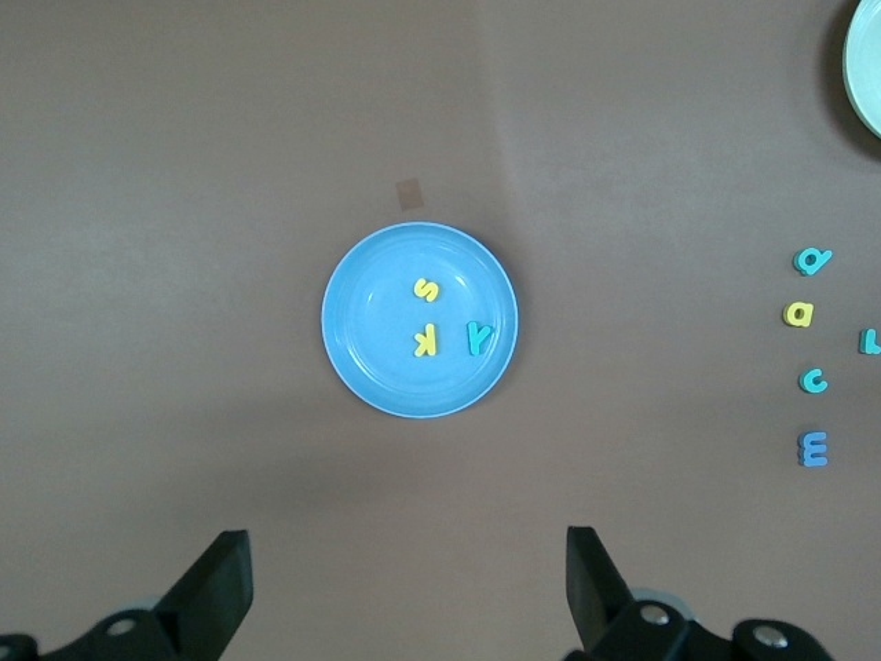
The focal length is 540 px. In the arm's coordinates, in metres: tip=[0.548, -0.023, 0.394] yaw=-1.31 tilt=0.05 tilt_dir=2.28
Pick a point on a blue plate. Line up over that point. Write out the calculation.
Blue plate: at (386, 372)
Spot straight below the gripper: (451, 354)
Offset right in the image ~ -0.069 m
Offset up in the image ~ -0.018 m
Image right, in the arm's axes = (cos(yaw), sin(yaw)) = (cos(-1.31), sin(-1.31)) = (0.258, -0.966)
Image up, in the arm's axes = (-sin(yaw), cos(yaw)) = (0.966, 0.258)
Move = offset right * image right + offset up * image up = -0.069 * (0.258, -0.966) + (-0.018) * (0.966, 0.258) = (-0.035, 0.062) m
Target = tip + move = (0.548, -0.023) + (-0.035, 0.062) = (0.513, 0.039) m
Length of the move = sqrt((-0.035)**2 + 0.062**2) = 0.071 m
Lined up before moving (within 0.02 m)? 0.071 >= 0.02, so no
